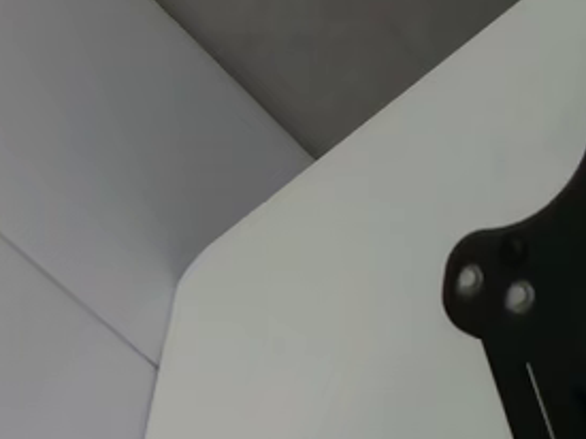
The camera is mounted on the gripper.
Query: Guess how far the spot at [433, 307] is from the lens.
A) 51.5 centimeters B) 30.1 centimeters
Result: A
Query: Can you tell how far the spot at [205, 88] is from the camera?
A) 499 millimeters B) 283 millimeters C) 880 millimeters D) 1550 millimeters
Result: C
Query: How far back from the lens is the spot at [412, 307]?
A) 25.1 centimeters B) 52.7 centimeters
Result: B
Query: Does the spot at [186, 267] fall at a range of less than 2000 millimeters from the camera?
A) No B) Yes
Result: B
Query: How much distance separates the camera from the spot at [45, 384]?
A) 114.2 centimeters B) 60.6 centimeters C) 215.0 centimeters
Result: B
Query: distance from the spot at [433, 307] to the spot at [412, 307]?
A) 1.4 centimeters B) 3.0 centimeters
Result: A
